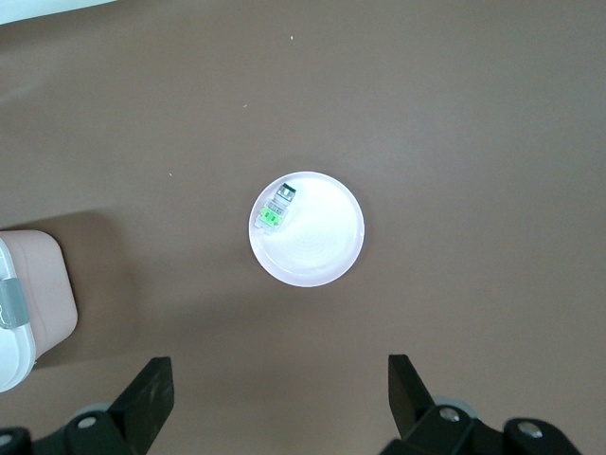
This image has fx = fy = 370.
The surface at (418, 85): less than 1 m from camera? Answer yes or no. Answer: Yes.
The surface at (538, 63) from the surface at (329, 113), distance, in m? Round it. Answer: Straight-line distance, the surface at (538, 63) to the surface at (329, 113): 0.33 m.
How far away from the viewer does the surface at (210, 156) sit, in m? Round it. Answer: The camera is separated from the surface at (210, 156) by 0.60 m.
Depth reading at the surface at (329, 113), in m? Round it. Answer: In camera coordinates, the surface at (329, 113) has a depth of 0.58 m.
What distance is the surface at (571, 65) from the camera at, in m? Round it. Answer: The camera sees the surface at (571, 65) at a depth of 0.55 m.
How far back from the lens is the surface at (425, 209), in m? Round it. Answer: The estimated depth of the surface at (425, 209) from the camera is 0.59 m.
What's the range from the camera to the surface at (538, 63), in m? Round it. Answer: The distance between the camera and the surface at (538, 63) comes out to 0.56 m.
